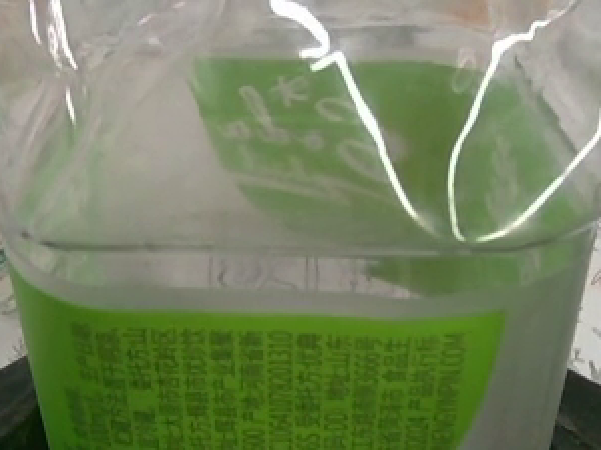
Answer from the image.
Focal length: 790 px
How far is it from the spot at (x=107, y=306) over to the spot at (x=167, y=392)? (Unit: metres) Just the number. 0.009
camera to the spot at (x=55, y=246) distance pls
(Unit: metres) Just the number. 0.067
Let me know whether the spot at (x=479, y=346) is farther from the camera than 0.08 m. No
